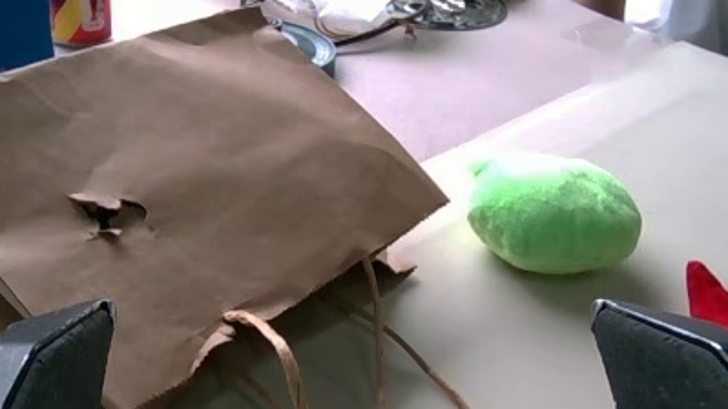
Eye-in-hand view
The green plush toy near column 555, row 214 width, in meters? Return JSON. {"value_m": 0.083}
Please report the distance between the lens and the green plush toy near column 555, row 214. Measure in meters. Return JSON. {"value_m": 0.347}
